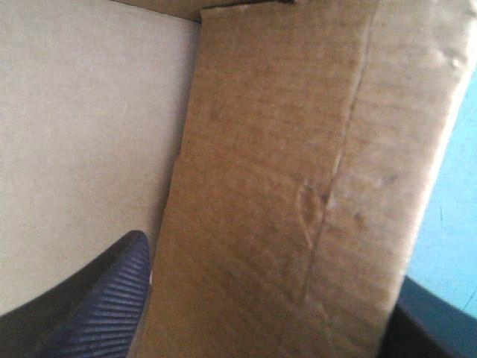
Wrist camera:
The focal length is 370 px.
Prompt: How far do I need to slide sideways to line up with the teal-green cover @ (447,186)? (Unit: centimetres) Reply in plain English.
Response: To be in line with the teal-green cover @ (447,186), the fingertips should slide 11.1 cm right.

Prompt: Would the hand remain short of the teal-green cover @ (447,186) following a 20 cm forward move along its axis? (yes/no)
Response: No

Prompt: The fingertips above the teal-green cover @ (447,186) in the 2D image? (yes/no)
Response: No.

